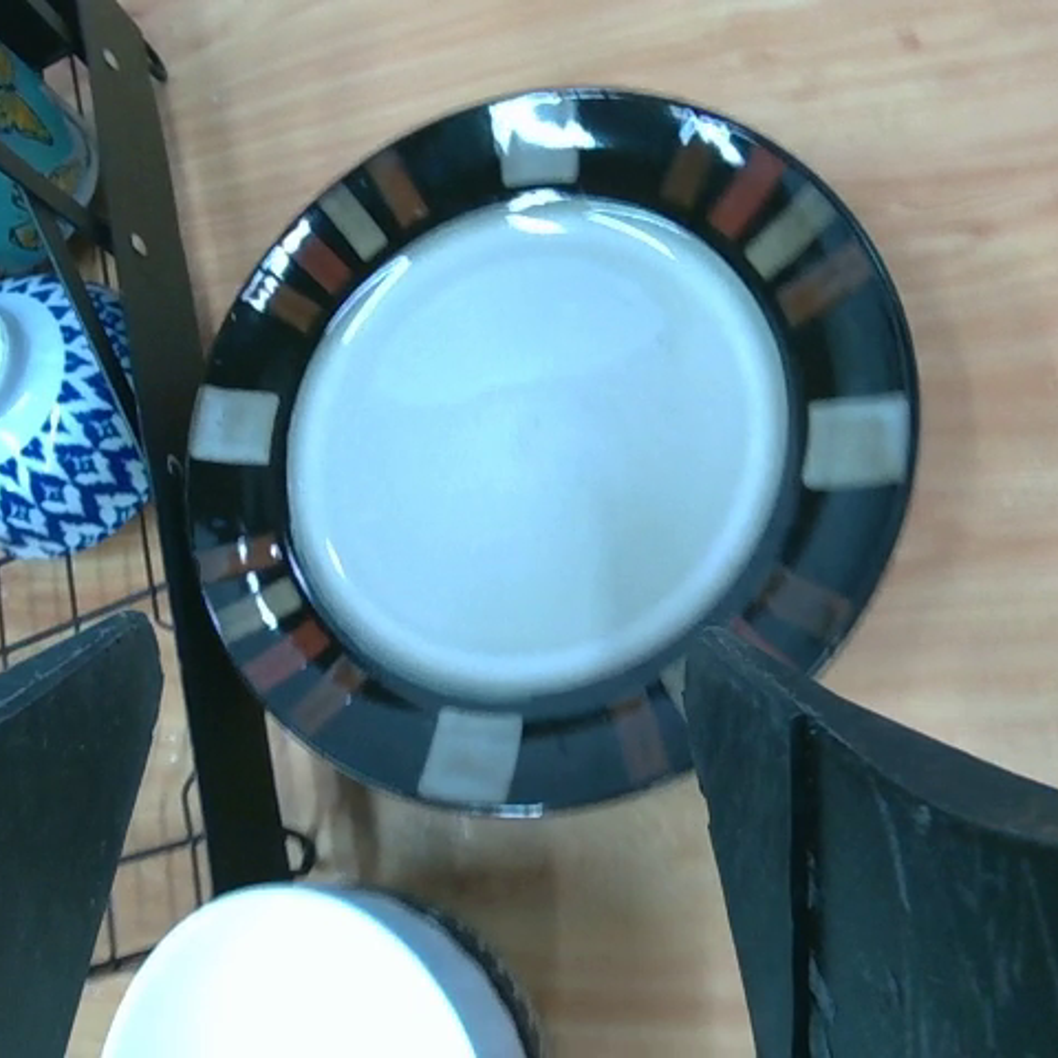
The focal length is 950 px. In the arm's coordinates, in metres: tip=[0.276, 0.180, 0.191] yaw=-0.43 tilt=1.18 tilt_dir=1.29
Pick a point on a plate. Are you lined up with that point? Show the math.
Plate: at (426, 640)
Going straight down, the gripper lands at: (592, 702)
Gap right in the image ≈ -0.052 m
Gap up in the image ≈ 0.020 m
Image right, in the arm's axes = (cos(yaw), sin(yaw)) = (cos(-0.43), sin(-0.43)) = (0.909, -0.417)
Image up, in the arm's axes = (-sin(yaw), cos(yaw)) = (0.417, 0.909)
Move = gap right · image right + gap up · image up = -0.052 · (0.909, -0.417) + 0.020 · (0.417, 0.909) = (-0.039, 0.040) m
New position = tip + move = (0.276, 0.180) + (-0.039, 0.040) = (0.237, 0.220) m
Distance to move = √((-0.039)² + 0.040²) = 0.056 m
Lined up (within 0.02 m)? 0.056 ≥ 0.02, so no
